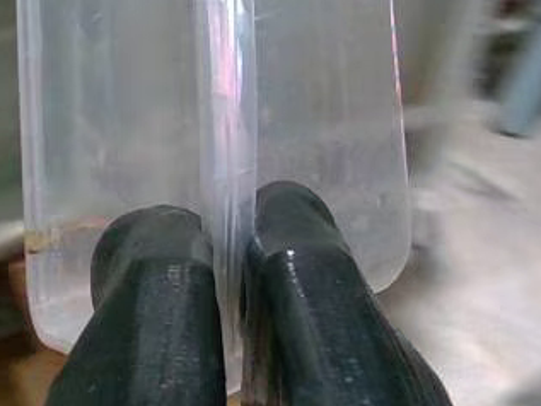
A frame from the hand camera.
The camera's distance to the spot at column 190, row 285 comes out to 0.070m.
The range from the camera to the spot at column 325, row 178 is 0.126m.
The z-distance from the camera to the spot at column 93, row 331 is 0.067m.
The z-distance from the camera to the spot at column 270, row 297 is 0.072m.
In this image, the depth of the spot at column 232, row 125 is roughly 0.090m.
